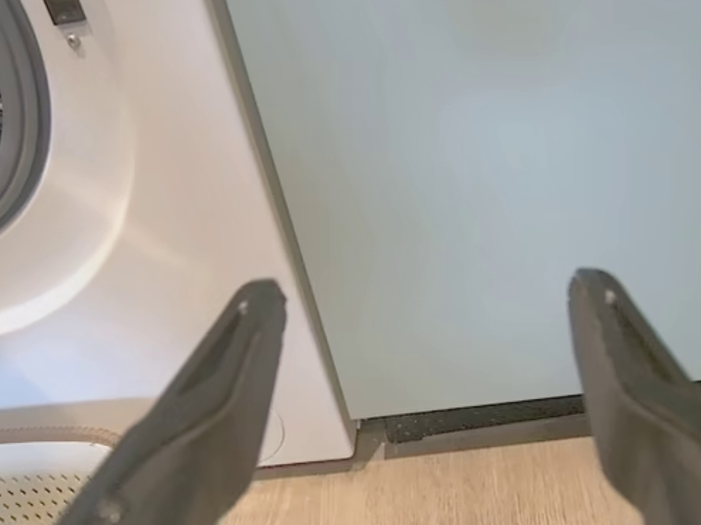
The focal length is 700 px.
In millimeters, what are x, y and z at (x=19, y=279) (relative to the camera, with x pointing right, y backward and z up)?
(-276, -618, -13)

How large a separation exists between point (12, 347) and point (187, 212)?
22.9 centimetres

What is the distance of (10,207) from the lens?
0.575 metres

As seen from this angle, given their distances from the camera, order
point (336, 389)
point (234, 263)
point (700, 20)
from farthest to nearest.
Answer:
point (336, 389)
point (234, 263)
point (700, 20)

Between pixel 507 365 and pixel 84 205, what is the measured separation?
374mm

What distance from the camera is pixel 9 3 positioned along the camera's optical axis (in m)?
0.474

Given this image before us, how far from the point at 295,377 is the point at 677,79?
15.93 inches

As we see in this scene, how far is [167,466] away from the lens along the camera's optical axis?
0.263ft

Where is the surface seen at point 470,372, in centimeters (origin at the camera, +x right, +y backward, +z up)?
(10.8, -62.2, -9.9)

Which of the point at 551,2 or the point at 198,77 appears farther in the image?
the point at 198,77

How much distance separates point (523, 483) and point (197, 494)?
2.115 ft

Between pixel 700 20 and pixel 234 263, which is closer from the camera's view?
pixel 700 20

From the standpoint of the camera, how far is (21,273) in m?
0.614

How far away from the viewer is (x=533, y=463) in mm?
687

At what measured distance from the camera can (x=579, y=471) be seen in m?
0.668

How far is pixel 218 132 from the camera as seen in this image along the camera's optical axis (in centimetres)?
49.6

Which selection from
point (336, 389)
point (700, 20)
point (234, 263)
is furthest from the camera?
point (336, 389)

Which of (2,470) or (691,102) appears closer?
(691,102)

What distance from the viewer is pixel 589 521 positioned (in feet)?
2.046

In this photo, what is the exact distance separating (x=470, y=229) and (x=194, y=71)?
0.754 feet

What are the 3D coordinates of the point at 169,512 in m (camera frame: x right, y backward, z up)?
(-0.019, -0.077, -0.026)

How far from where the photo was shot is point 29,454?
67.0 cm

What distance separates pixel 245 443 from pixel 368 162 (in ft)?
1.387
